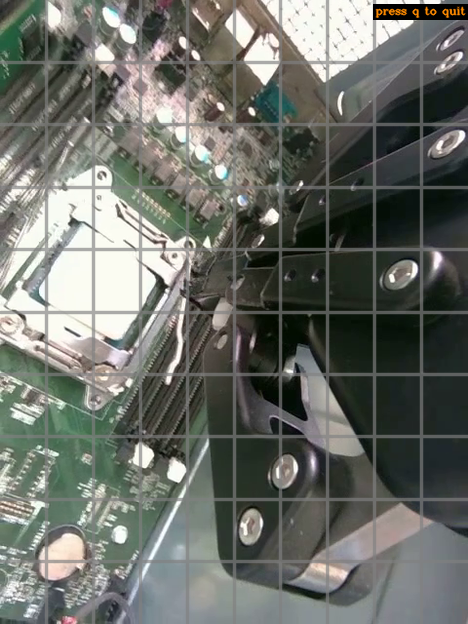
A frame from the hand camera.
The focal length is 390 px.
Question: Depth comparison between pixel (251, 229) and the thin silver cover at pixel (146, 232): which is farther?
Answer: pixel (251, 229)

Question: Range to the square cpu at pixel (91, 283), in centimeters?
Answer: 17.7

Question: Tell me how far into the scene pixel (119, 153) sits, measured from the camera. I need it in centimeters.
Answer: 19.2

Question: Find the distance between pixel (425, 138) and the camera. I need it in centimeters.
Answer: 6.9

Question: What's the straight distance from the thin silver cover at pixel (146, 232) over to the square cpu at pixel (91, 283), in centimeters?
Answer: 3.9

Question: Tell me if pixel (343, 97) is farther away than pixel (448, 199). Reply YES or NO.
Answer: YES

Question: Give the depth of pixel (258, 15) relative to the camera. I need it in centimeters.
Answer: 20.1

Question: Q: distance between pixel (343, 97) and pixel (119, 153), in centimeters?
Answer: 13.0

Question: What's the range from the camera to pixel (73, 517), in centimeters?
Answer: 18.0

